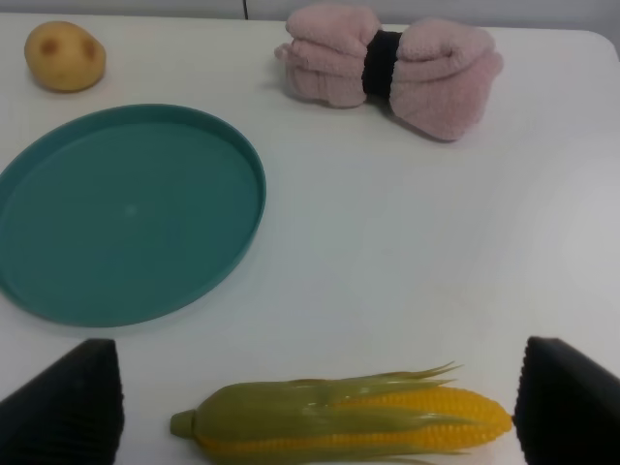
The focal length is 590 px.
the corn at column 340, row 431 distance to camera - 33.6cm
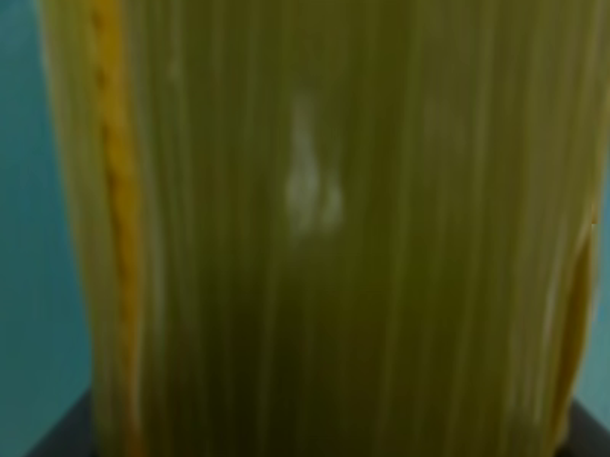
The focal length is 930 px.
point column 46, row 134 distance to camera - 26.1cm
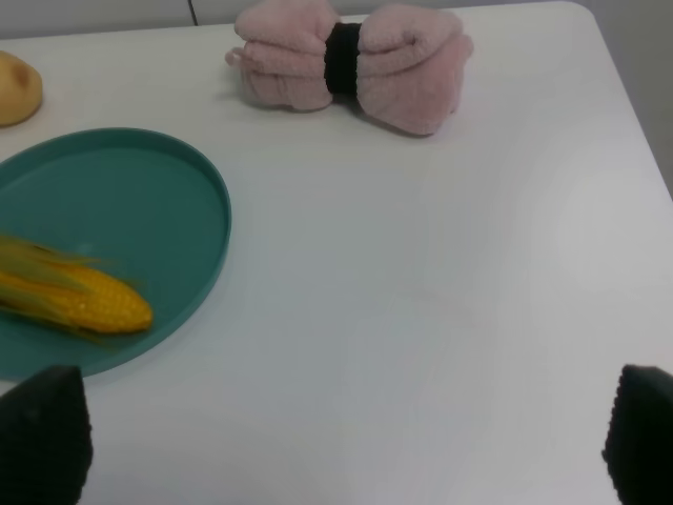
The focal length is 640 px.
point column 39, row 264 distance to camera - 42.7cm
